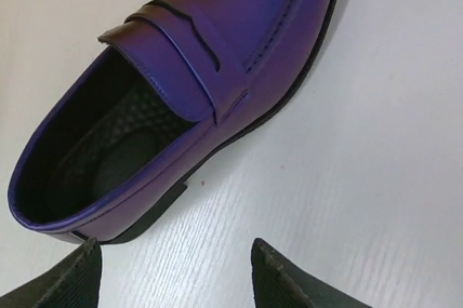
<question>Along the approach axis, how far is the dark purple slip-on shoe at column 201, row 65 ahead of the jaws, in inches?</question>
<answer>roughly 5.0 in</answer>
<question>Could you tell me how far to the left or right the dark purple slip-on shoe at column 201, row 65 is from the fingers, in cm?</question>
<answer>1.5 cm right</answer>
